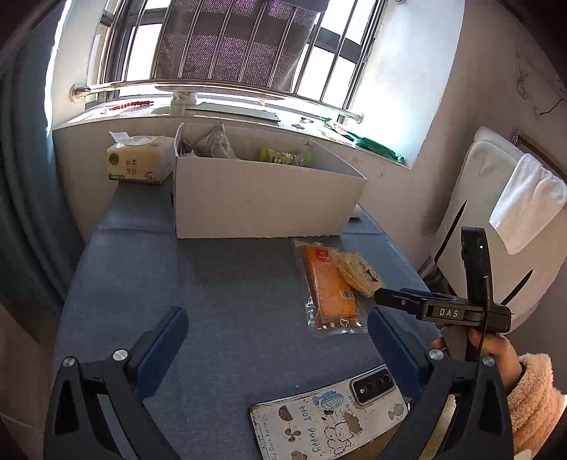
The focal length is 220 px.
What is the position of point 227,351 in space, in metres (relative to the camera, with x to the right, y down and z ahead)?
(-0.050, 0.103, 0.189)

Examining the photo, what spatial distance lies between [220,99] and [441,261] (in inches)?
48.53

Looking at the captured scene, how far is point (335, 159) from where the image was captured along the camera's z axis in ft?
1.287

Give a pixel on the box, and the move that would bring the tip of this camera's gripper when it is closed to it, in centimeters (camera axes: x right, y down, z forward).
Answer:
[266, 198], offset (-1.7, -9.7, 15.4)

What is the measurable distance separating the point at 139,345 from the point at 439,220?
4.256 ft

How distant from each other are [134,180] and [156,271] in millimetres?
246

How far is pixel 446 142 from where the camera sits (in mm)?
617

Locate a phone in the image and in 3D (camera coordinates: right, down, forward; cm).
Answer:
(330, 421), at (4.5, 15.9, 14.4)

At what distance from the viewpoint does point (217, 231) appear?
0.296 m

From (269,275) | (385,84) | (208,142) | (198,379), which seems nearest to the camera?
(198,379)

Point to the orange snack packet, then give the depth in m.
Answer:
[330,283], 0.276 m

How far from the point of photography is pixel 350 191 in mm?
324

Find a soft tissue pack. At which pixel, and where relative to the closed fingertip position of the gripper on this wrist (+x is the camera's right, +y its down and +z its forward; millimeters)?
(140, 165), offset (-265, -188, 204)

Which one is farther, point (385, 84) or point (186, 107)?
point (385, 84)

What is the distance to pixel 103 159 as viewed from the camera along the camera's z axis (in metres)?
0.383

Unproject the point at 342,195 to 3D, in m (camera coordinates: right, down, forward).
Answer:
(0.097, -0.077, 0.324)

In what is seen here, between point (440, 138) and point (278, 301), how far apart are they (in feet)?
2.834

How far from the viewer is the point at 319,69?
2.386 feet

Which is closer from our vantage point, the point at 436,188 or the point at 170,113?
the point at 170,113

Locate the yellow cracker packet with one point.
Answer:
(358,271)

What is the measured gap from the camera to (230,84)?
69.5 cm

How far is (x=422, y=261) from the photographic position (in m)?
1.222
